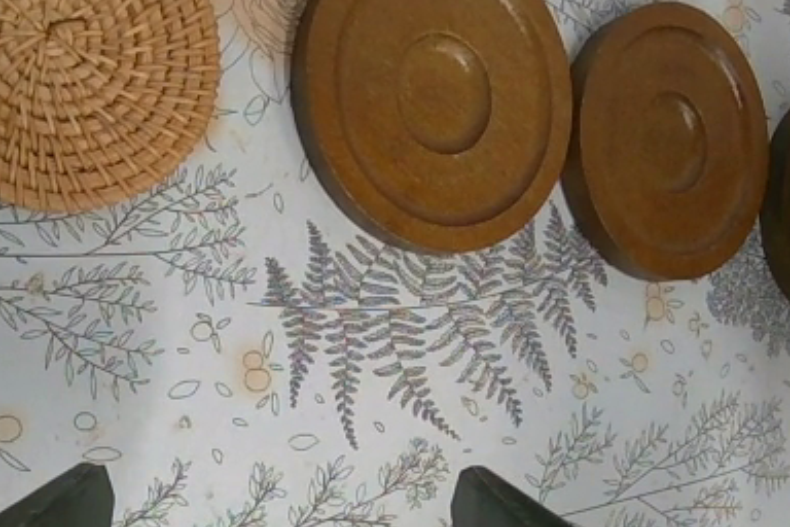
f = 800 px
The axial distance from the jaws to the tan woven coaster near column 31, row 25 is 13 centimeters.
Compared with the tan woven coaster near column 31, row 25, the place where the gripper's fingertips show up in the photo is lower.
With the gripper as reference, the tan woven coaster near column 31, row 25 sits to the left.
